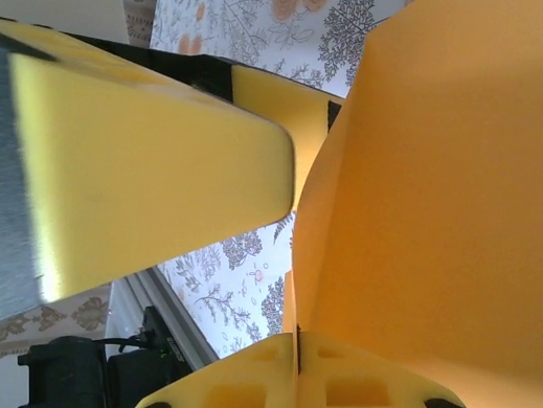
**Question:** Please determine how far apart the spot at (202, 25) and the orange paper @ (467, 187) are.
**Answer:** 0.381 meters

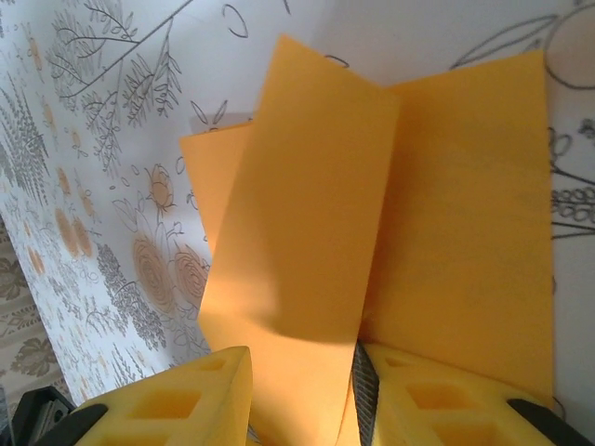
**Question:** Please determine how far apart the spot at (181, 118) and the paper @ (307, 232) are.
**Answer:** 0.062 meters

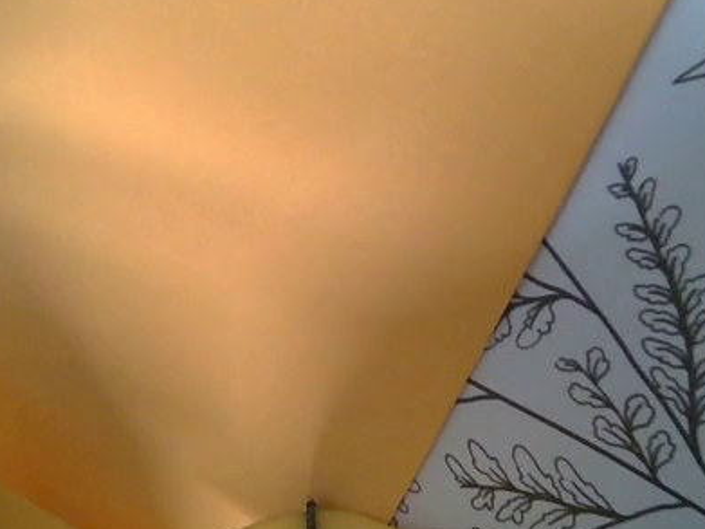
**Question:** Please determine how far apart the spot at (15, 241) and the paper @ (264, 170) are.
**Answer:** 0.053 meters

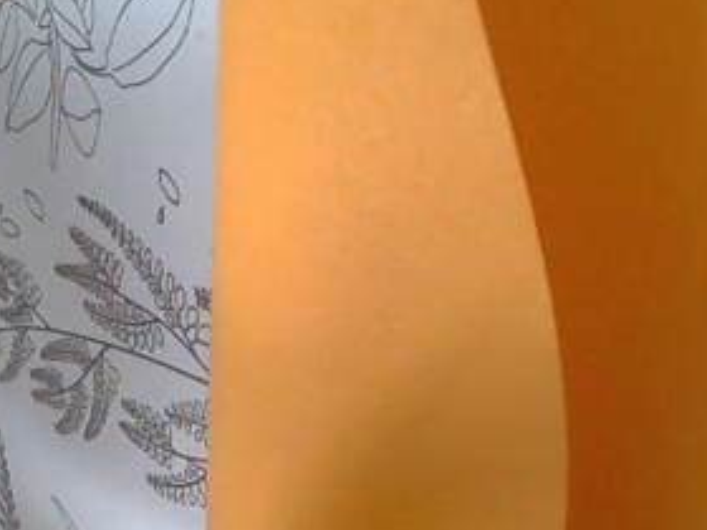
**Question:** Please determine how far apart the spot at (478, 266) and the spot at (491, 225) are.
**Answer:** 0.003 meters

